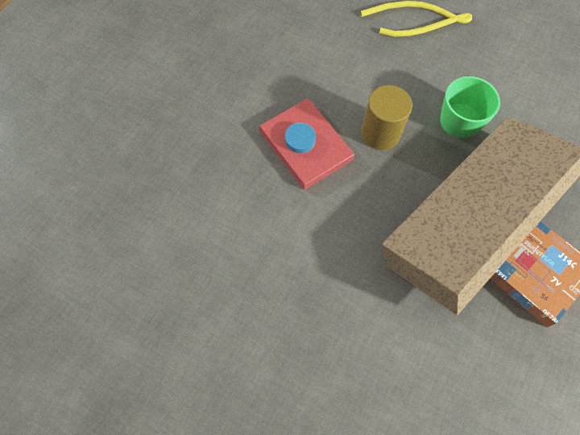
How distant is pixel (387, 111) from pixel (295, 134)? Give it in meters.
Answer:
0.09
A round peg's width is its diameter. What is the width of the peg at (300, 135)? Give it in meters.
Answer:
0.03
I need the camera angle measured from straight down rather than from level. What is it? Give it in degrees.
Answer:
22
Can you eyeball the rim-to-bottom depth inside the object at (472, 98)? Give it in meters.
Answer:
0.03
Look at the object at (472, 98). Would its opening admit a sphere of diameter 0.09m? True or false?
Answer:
false
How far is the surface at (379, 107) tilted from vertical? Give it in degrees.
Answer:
90
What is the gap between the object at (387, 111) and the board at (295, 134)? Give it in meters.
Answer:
0.02
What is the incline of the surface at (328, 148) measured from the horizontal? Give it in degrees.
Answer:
0
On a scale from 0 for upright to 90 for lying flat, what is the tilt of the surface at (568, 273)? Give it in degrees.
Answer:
90
